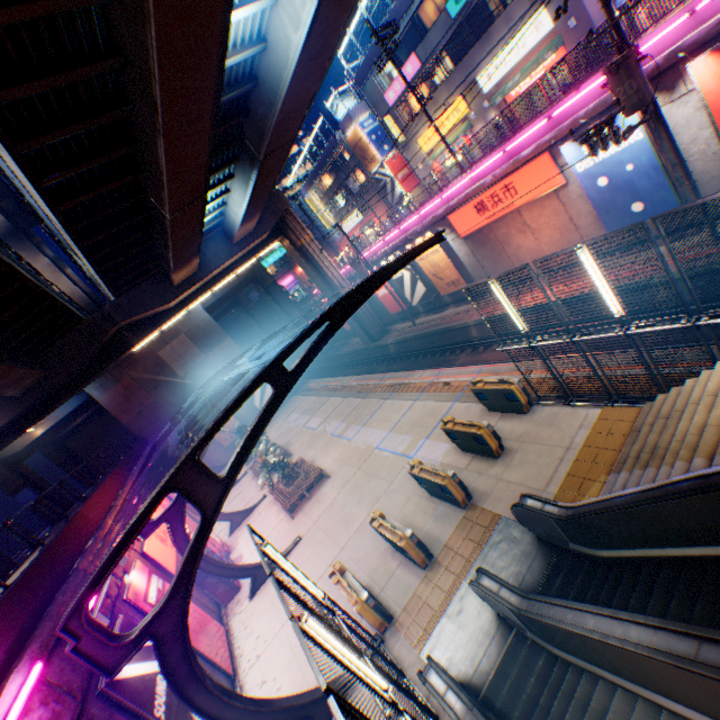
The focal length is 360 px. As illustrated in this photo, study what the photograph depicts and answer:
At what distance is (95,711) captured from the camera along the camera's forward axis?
679 centimetres

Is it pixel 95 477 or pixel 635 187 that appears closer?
pixel 635 187

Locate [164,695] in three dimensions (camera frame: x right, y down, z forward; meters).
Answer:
(-4.51, 7.75, 8.31)

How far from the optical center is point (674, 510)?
479 cm

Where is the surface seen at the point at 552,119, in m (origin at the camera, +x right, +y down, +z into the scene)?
(8.07, -10.04, 15.05)

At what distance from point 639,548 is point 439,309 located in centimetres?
2320

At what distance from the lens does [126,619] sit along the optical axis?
31.1 ft

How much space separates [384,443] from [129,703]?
11.9m

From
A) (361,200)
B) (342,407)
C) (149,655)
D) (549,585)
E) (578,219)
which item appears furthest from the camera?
(361,200)

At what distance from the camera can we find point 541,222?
18.0 meters

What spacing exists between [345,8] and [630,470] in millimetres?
15797

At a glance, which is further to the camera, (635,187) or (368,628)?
(635,187)

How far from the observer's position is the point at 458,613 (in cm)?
850

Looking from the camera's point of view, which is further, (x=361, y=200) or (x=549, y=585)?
(x=361, y=200)

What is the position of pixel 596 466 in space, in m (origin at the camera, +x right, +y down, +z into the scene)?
(5.98, 2.68, 9.09)

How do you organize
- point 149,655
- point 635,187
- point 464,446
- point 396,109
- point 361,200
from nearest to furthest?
point 149,655
point 464,446
point 635,187
point 396,109
point 361,200

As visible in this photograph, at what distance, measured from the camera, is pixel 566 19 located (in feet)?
67.1

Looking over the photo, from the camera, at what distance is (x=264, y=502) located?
70.2 feet

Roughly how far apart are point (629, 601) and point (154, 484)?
2076 cm

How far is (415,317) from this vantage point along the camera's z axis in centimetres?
3095

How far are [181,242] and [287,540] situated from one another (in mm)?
16022

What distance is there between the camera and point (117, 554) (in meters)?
6.98

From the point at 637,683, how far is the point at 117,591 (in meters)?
12.3
